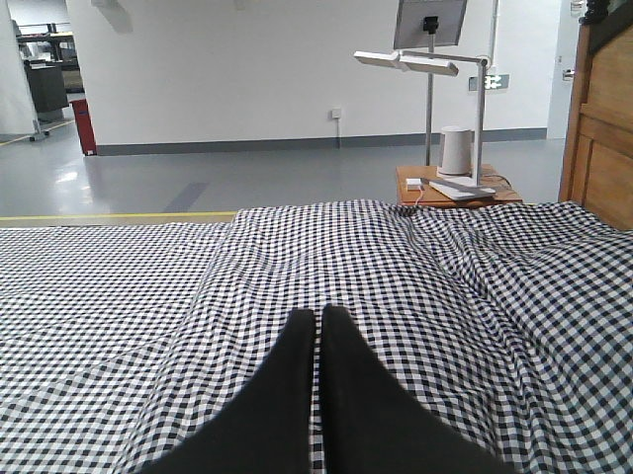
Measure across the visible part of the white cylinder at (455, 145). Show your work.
Real size ≈ 18.5 cm
Edge pixels: (454, 175), (456, 127)
Apparent size = √((456 − 454)² + (175 − 127)²) = 48 px
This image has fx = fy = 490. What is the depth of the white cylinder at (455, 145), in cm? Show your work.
Distance from the camera = focal length × real size / apparent size = 490 × 18.5 / 48 = 188.9 cm
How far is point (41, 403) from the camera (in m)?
0.811
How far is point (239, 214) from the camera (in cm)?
145.8
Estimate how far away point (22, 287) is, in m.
1.229
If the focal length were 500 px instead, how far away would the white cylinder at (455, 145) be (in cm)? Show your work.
Distance from the camera = focal length × real size / apparent size = 500 × 18.5 / 48 = 192.7 cm
